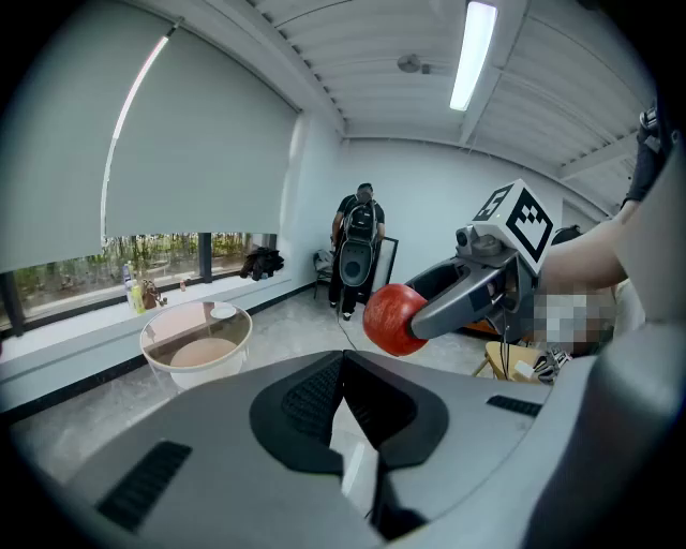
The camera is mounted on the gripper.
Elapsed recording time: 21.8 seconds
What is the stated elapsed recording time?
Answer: 21.8 seconds
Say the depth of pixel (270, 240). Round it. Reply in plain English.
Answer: 2.2 m, roughly.
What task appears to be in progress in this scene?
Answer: A hand-held gripper appears to be grasping and moving a round red object that resembles an apple.
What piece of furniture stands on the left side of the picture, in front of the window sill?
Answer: A round glass-topped table
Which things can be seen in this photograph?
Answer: The view includes two grippers, a red apple-like object, a round table, a window with blinds, a window sill with bottles, a ceiling light, and a person wearing a backpack.
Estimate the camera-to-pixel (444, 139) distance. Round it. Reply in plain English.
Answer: Somewhere near 2.0 m.
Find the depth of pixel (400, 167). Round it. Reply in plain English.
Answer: The depth is 2.4 m.
